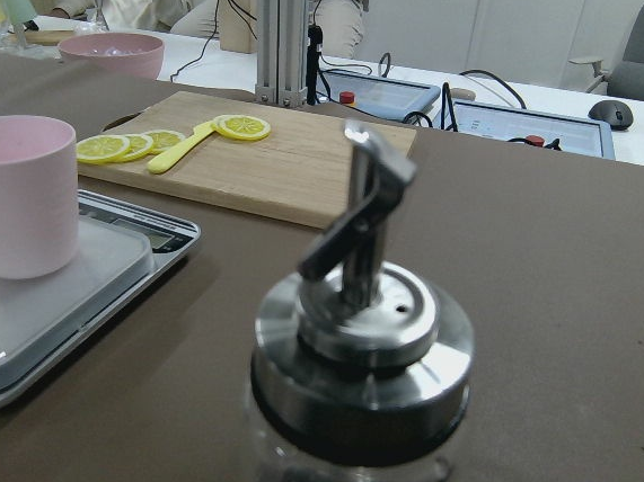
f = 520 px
What depth would a depth sensor at the camera report for pixel 403,98? Use m.

The z-distance from the camera to pixel 403,98 is 1.02 metres.

Say how far pixel 596,21 is from pixel 1,32. Use m.

The Euclidean distance from pixel 596,21 to pixel 1,32 measures 2.18 metres.

checking depth order, pixel 596,21 or pixel 65,265 nearer the camera?

Of pixel 65,265 and pixel 596,21, the one nearer the lens is pixel 65,265.

Which is the more distant of pixel 211,74 and pixel 457,29?

Of pixel 211,74 and pixel 457,29, the one farther from the camera is pixel 457,29.

which one is more distant pixel 176,64 or pixel 1,32

Checking pixel 176,64 against pixel 1,32, the farther from the camera turns out to be pixel 176,64.

